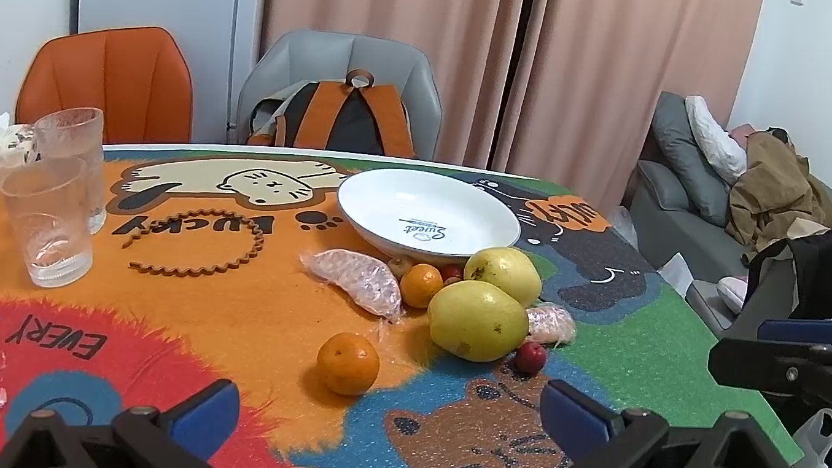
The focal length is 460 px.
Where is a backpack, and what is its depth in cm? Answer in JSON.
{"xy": [347, 115], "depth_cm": 93.2}
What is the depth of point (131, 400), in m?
0.27
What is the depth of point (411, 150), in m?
0.94
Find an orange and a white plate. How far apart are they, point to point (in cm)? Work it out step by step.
Orange: at (347, 359), depth: about 29.7 cm
White plate: at (432, 218), depth: about 54.8 cm
Gap in the image plane: about 14.6 cm
Depth gap = 54.8 - 29.7 = 25.1 cm
Distance = sqrt(gap in the image plane^2 + depth gap^2) = sqrt(14.6^2 + 25.1^2) = 29.0 cm
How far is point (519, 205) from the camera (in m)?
0.66
